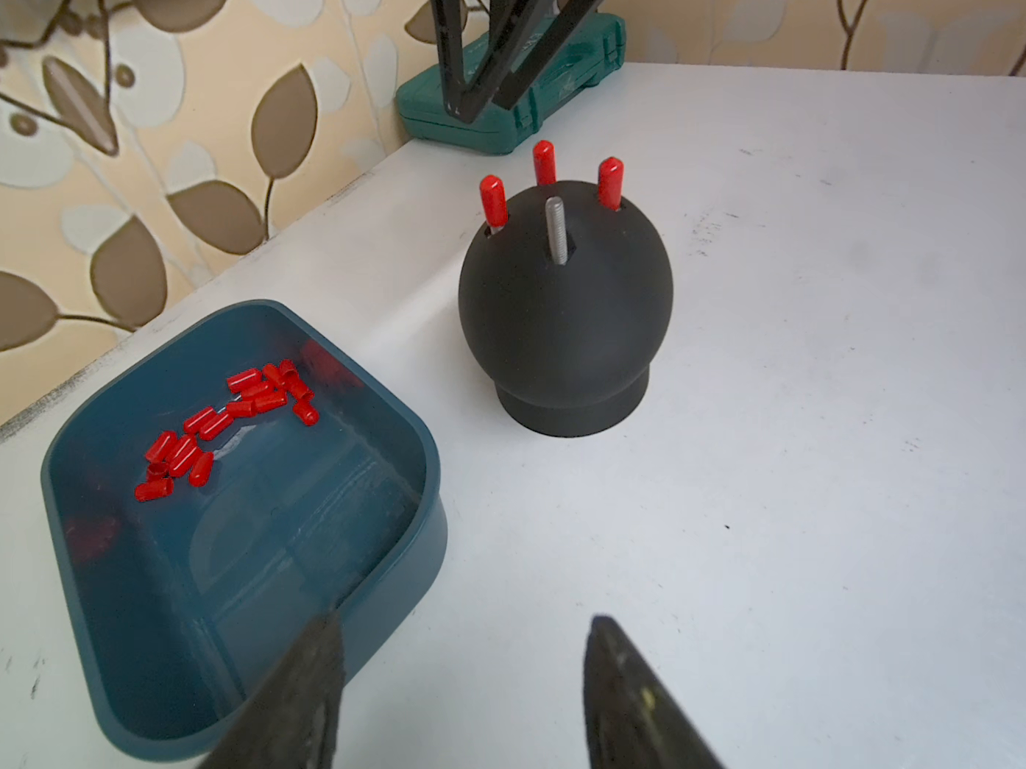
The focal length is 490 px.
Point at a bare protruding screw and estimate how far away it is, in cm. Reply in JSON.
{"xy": [554, 202], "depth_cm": 22.0}
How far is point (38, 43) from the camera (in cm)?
39.2
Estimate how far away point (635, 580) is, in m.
0.233
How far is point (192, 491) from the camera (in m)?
0.333
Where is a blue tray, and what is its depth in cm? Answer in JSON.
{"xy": [196, 576], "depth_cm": 29.2}
